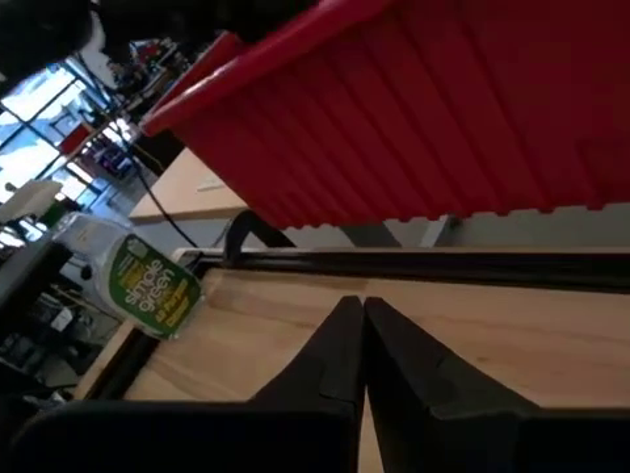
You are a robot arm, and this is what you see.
Can you tell how far pixel x=410, y=96 is from the camera? (in mm) Roughly is fine. Answer: Measured from the camera, pixel x=410, y=96 is 286 millimetres away.
Estimate depth: pixel x=428, y=322. (in mm) Roughly is fine. Answer: The distance from the camera to pixel x=428, y=322 is 366 millimetres.
In this picture, how far from the camera is pixel x=324, y=334? (in mm) Roughly is fine. Answer: Looking through the camera, pixel x=324, y=334 is about 81 millimetres away.
